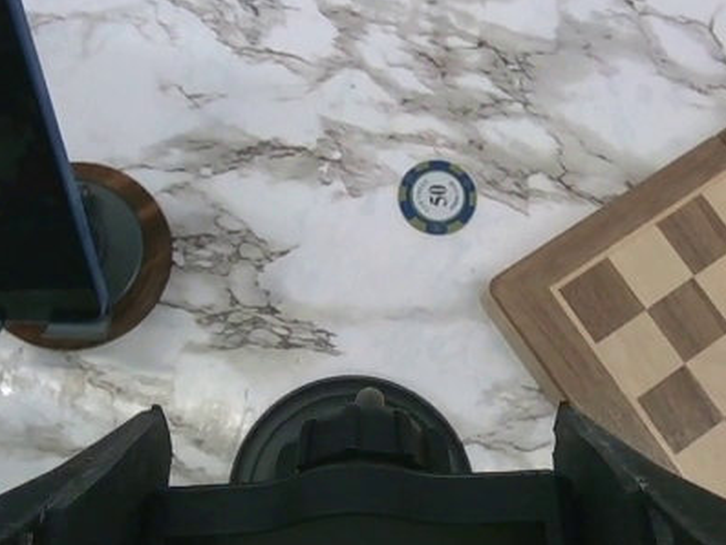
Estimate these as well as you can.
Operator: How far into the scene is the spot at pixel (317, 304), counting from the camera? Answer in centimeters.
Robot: 35.4 centimeters
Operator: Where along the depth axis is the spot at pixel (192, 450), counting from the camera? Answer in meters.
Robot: 0.332 meters
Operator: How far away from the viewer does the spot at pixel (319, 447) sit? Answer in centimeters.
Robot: 13.5 centimeters
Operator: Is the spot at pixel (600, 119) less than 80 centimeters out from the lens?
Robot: yep
